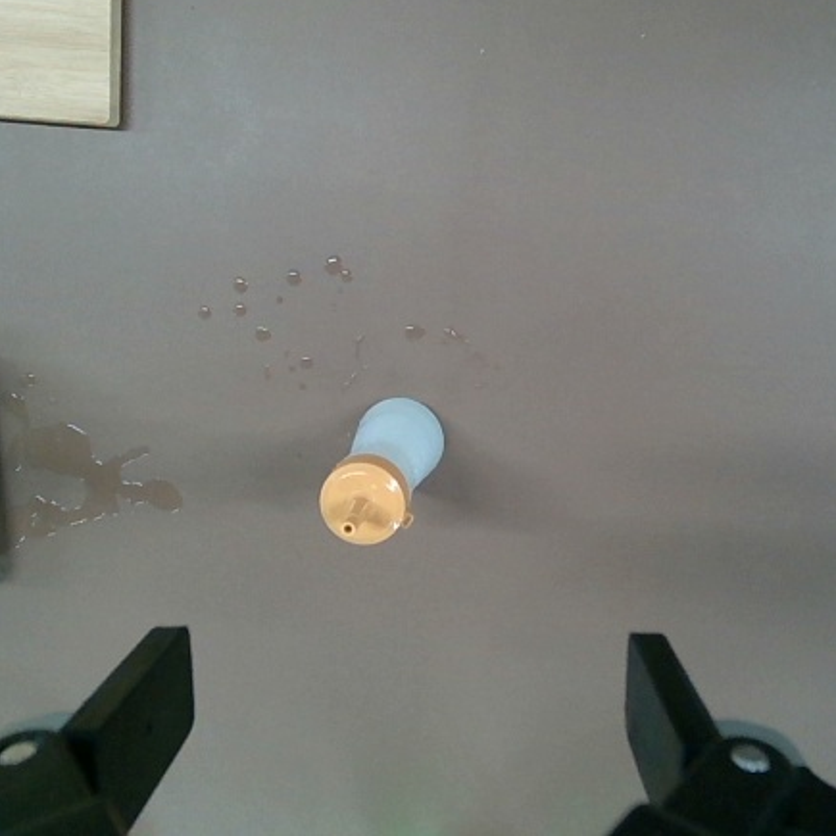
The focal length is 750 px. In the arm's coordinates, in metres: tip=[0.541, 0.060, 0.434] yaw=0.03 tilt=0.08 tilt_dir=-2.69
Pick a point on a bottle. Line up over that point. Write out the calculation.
Bottle: pixel (396, 442)
Spot straight below the gripper: (483, 371)
Gap right in the image: about -0.056 m
Gap up in the image: about -0.035 m
Image right, in the arm's axes = (cos(yaw), sin(yaw)) = (cos(0.03), sin(0.03)) = (1.000, 0.030)
Image up, in the arm's axes = (-sin(yaw), cos(yaw)) = (-0.030, 1.000)
Move = gap right * image right + gap up * image up = -0.056 * (1.000, 0.030) + (-0.035) * (-0.030, 1.000) = (-0.055, -0.037) m
Goal = tip + move = (0.541, 0.060) + (-0.055, -0.037) = (0.486, 0.023) m
Distance to move = sqrt((-0.055)^2 + (-0.037)^2) = 0.066 m
Already lined up (within 0.02 m)? 0.066 >= 0.02, so no
